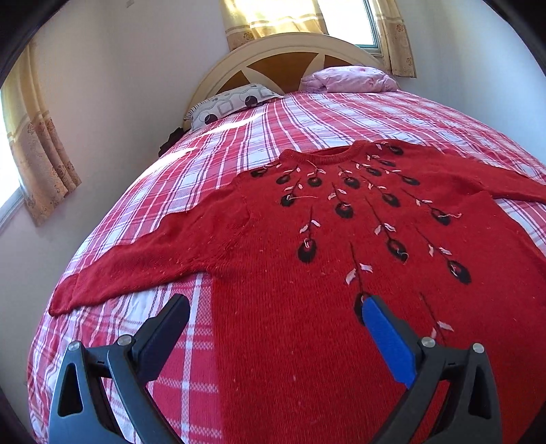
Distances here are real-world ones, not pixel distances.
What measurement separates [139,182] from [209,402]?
686mm

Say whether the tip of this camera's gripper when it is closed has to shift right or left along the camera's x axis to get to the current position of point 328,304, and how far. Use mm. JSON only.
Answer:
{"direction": "right", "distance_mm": 42}

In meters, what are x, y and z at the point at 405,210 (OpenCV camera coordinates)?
(0.152, -0.029, 0.211)

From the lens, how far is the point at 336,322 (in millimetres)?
142

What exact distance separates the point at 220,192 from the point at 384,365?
32.3 centimetres

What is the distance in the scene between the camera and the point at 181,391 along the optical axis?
0.125 metres

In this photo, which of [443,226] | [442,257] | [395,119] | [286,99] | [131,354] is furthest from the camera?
[286,99]

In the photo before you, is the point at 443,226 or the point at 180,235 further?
the point at 180,235

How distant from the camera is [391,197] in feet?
0.762

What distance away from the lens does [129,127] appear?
4.687 ft

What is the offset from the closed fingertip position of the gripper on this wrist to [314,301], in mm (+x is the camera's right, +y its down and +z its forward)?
(32, 18, 30)

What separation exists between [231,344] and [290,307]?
56 mm

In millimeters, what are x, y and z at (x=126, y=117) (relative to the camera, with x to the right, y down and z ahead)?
(-1402, -1110, 1373)

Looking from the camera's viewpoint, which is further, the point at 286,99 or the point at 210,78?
the point at 210,78

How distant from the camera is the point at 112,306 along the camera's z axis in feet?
0.680

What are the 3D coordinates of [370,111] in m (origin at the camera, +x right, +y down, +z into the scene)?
(0.339, -0.440, 0.593)

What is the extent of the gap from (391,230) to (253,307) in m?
0.157

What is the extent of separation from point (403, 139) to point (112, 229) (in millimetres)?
691

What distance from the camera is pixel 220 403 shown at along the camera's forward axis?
112 mm

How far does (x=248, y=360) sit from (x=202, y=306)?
7.9cm

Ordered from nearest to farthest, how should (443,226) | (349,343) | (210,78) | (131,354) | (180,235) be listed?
1. (131,354)
2. (349,343)
3. (443,226)
4. (180,235)
5. (210,78)

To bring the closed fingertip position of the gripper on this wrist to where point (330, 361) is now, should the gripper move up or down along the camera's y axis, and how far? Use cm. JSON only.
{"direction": "down", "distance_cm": 5.1}

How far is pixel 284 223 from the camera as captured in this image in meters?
0.241

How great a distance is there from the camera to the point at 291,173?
329 millimetres

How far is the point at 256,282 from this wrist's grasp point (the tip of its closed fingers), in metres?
0.061

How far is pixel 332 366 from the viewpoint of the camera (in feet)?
0.387

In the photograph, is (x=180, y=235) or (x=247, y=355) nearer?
(x=247, y=355)
